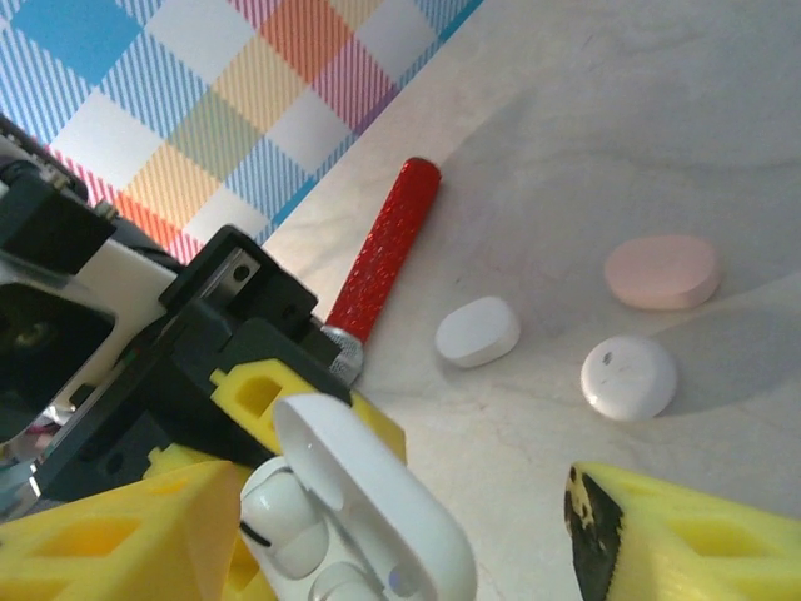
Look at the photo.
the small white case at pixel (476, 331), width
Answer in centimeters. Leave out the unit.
6.0
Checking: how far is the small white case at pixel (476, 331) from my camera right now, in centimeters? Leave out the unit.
33.9
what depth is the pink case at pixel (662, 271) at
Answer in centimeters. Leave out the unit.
27.8
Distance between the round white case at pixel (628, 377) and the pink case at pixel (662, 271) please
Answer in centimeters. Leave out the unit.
6.5
